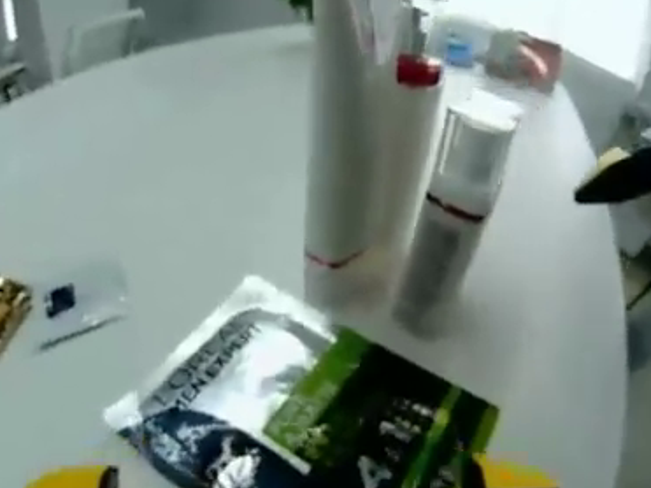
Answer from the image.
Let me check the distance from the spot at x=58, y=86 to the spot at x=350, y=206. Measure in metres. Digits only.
0.89

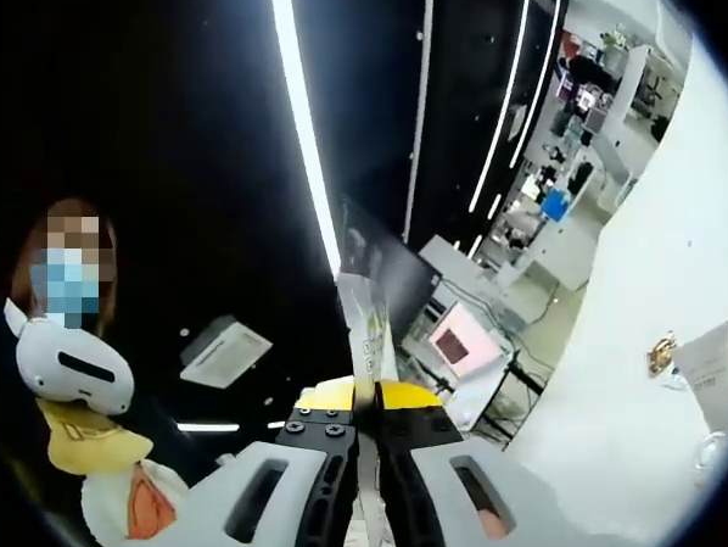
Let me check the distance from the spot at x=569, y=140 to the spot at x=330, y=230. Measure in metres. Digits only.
4.93

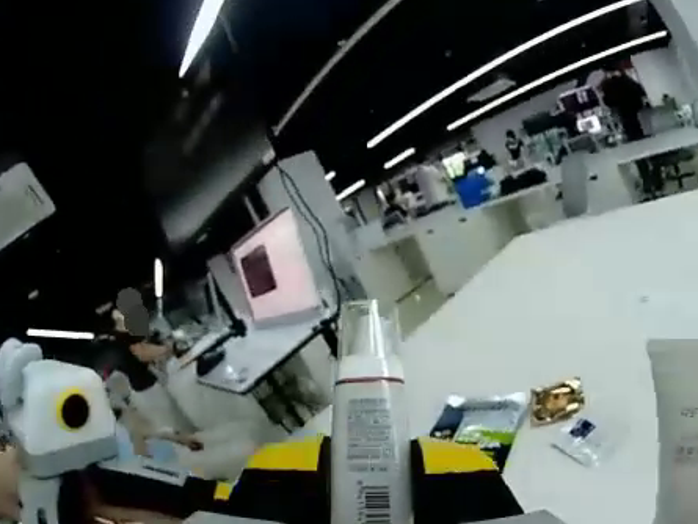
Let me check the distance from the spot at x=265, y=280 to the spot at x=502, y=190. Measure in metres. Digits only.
2.27

